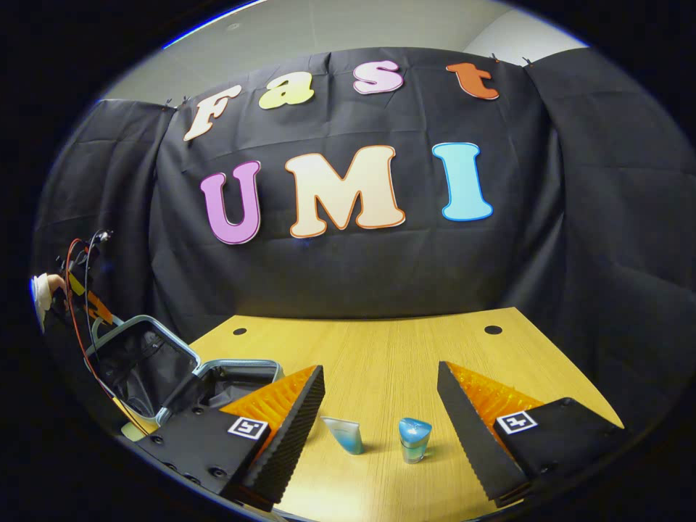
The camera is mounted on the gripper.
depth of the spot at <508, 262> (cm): 65
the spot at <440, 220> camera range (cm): 67
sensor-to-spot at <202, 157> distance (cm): 77
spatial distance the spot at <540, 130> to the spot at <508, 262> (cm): 65
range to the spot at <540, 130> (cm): 53
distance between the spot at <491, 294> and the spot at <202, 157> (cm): 130
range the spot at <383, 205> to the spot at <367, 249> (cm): 16
